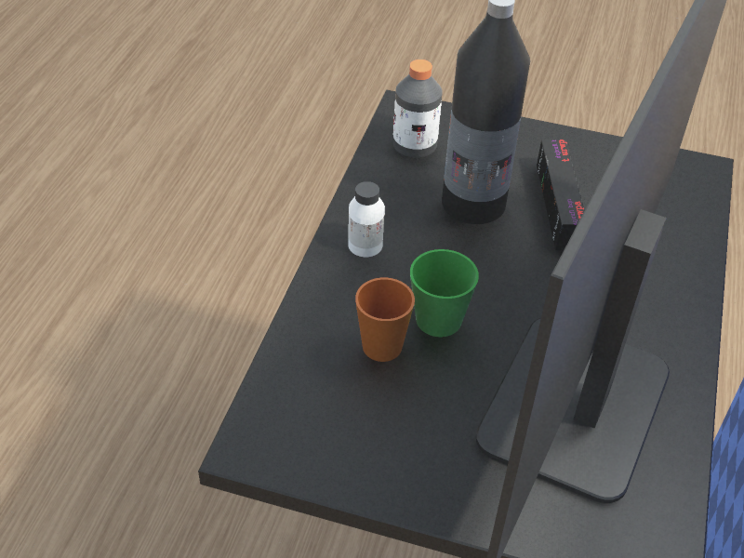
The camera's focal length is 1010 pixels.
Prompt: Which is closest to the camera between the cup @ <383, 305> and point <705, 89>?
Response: cup @ <383, 305>

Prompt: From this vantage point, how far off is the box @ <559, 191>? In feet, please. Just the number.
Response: 4.4

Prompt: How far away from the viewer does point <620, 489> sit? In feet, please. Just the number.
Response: 3.5

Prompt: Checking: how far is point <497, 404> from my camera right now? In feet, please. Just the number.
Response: 3.7

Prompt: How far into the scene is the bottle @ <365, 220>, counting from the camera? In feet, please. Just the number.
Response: 4.1

